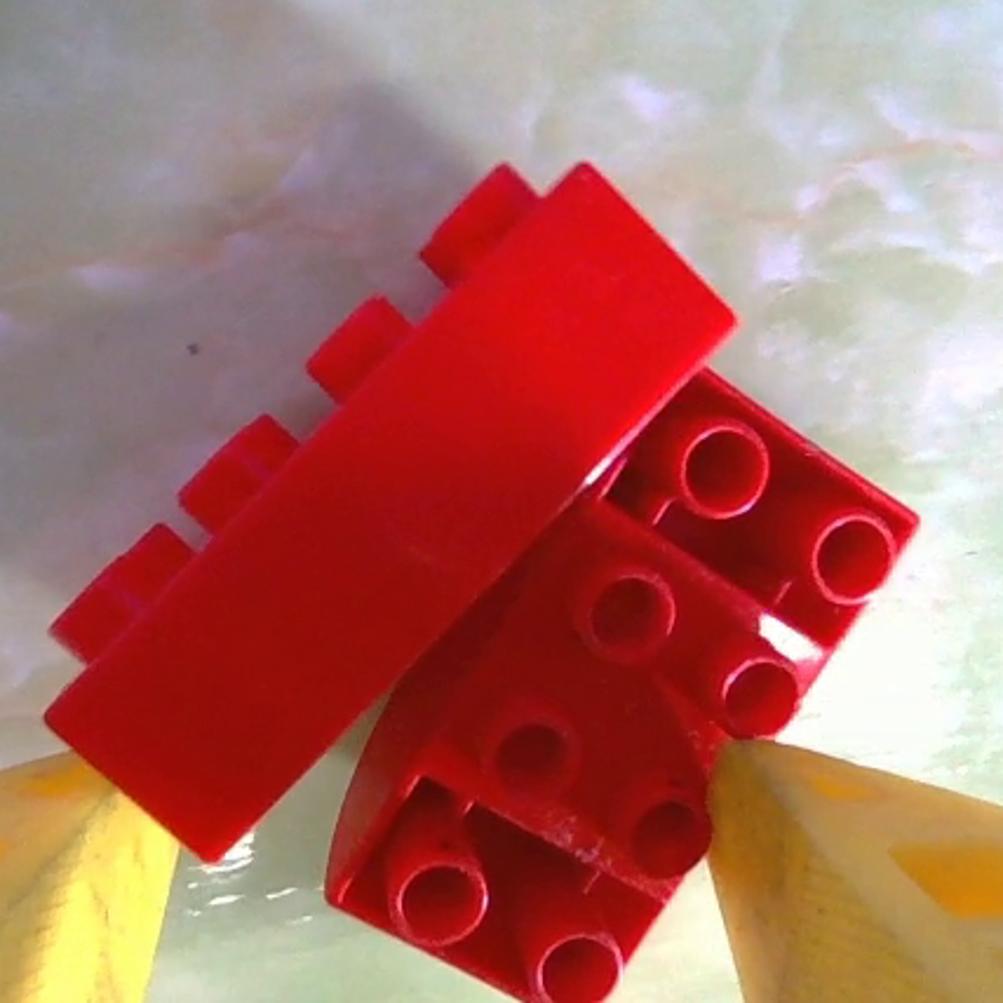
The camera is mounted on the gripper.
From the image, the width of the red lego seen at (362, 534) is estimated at 1.9 centimetres.
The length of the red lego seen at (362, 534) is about 6.3 centimetres.
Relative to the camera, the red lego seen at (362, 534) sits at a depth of 7.6 centimetres.
